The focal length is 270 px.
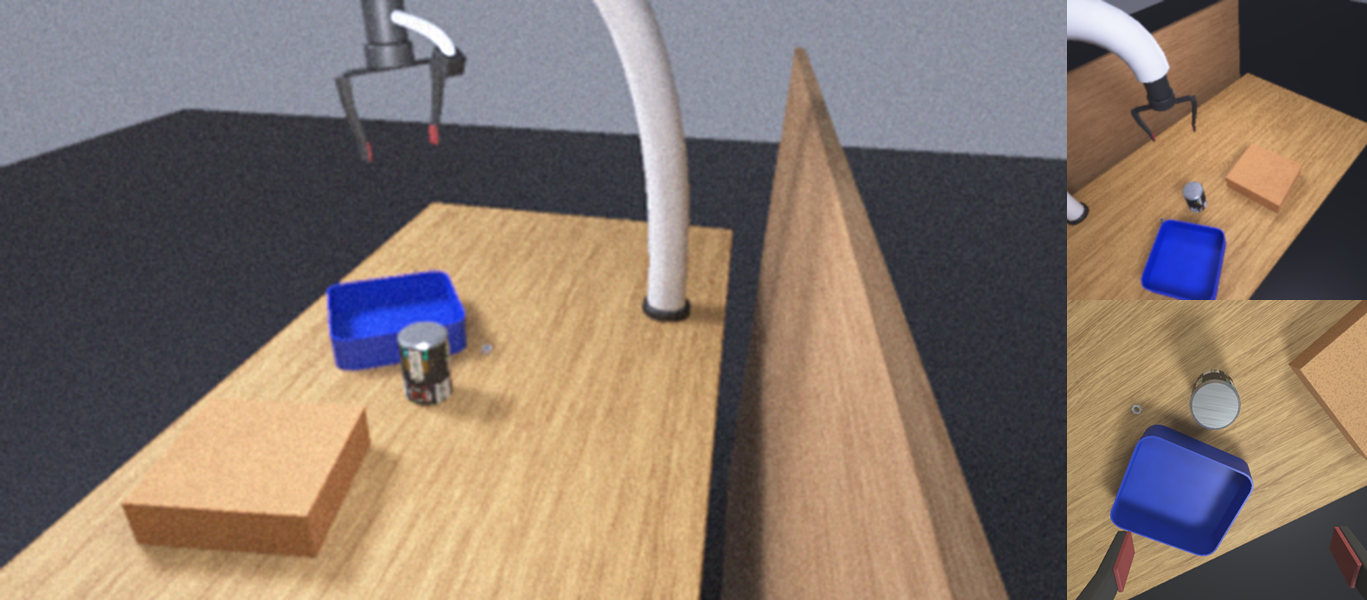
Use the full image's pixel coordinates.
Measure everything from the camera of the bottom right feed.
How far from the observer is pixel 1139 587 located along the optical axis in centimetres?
68.6

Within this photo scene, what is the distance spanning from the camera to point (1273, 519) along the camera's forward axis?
610 mm

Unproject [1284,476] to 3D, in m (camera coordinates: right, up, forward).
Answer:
(0.138, -0.054, 0.566)

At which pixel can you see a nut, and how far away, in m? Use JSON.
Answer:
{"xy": [1137, 406], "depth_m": 0.490}

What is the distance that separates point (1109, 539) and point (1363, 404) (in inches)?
22.93

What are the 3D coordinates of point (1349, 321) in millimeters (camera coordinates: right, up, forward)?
(195, 189, 410)

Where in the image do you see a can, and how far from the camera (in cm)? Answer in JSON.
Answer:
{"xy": [1215, 400], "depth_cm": 38.7}

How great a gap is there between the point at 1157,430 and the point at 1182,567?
366 millimetres

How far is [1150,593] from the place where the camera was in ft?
5.81

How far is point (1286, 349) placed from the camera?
0.47 m

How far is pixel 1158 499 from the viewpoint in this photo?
578 mm

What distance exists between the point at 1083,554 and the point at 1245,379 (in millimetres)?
542

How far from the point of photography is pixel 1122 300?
16.92 inches

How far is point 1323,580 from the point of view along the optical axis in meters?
1.75

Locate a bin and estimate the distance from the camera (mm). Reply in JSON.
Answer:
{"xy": [1181, 491], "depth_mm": 572}

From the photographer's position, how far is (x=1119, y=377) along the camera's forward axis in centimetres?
47.7
